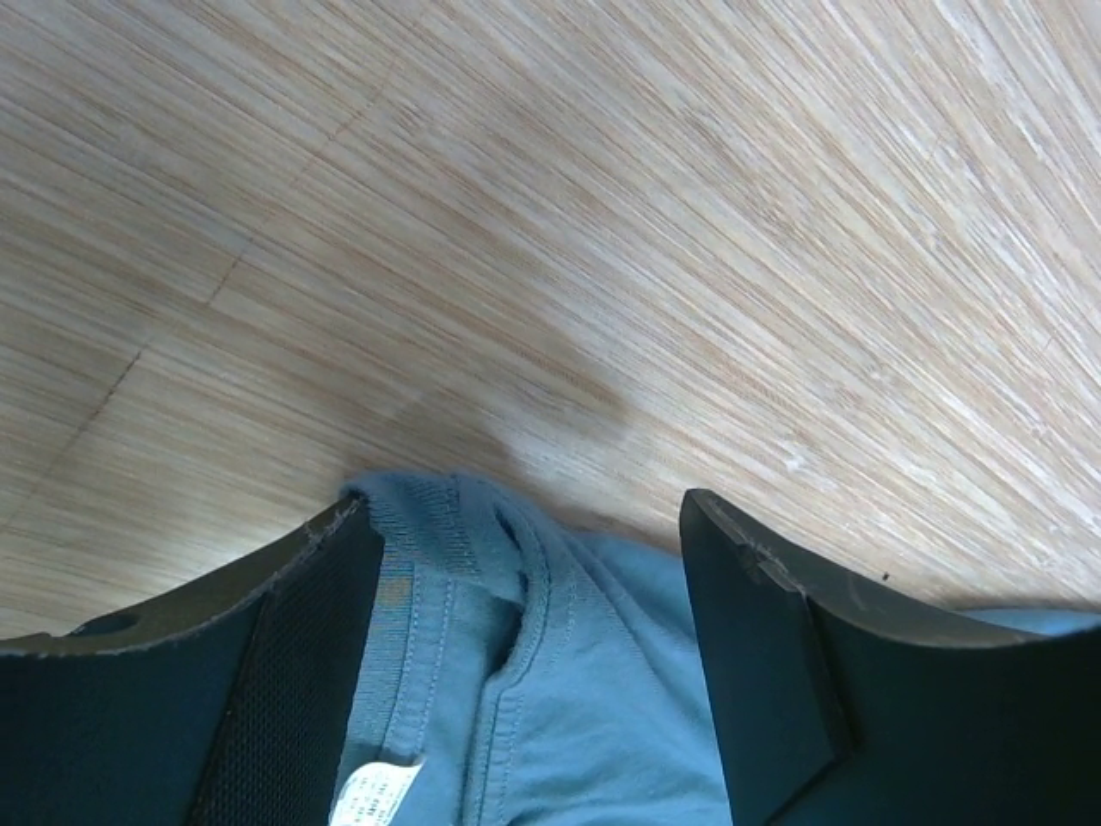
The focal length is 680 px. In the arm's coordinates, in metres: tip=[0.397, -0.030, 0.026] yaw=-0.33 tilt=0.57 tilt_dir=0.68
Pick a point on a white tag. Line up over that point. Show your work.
White tag: at (369, 801)
Where the gripper would land: (518, 471)
Error right in the image ≈ -0.044 m
Error up in the image ≈ -0.092 m
Image right, in the arm's axes = (cos(yaw), sin(yaw)) = (cos(-0.33), sin(-0.33)) = (0.946, -0.324)
Image up, in the arm's axes = (-sin(yaw), cos(yaw)) = (0.324, 0.946)
Move = error right × image right + error up × image up = -0.044 × (0.946, -0.324) + (-0.092) × (0.324, 0.946) = (-0.071, -0.073) m
Goal = tip + move = (0.397, -0.030) + (-0.071, -0.073) = (0.326, -0.103) m
Length of the move = √((-0.071)² + (-0.073)²) = 0.102 m
Lined up to begin with (within 0.02 m)? 0.102 ≥ 0.02, so no
